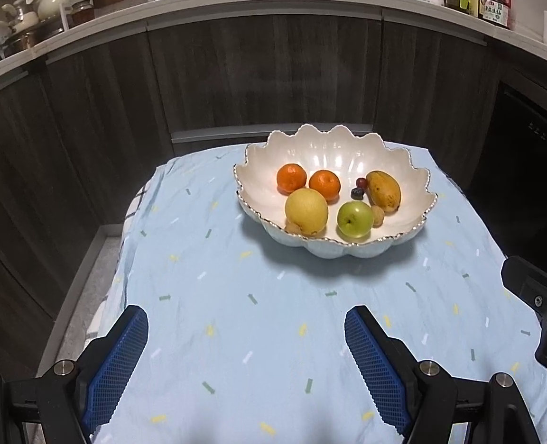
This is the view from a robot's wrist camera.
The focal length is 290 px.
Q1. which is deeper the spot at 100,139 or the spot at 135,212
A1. spot at 100,139

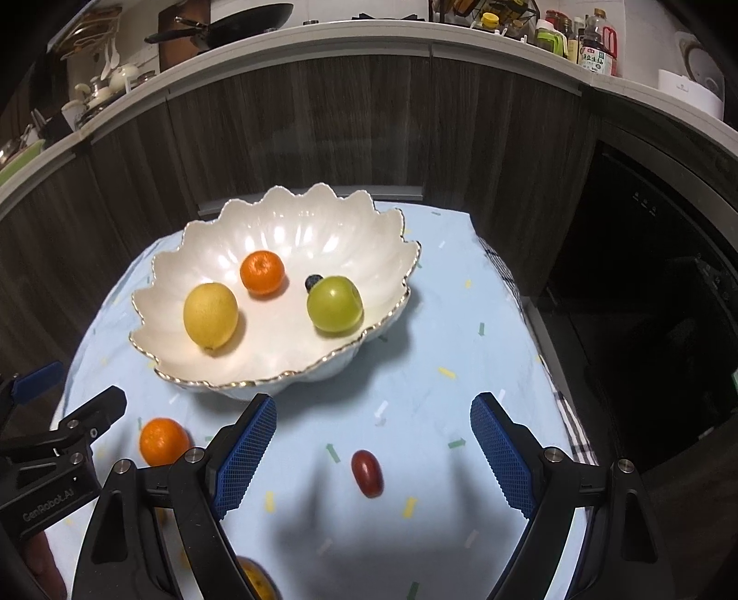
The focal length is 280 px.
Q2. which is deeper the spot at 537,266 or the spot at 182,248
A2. spot at 537,266

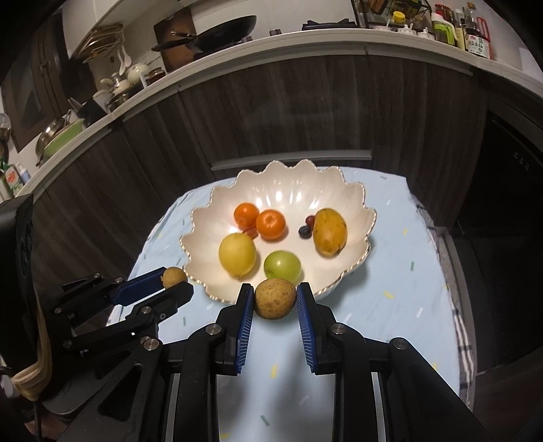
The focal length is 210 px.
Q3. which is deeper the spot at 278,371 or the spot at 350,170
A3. spot at 350,170

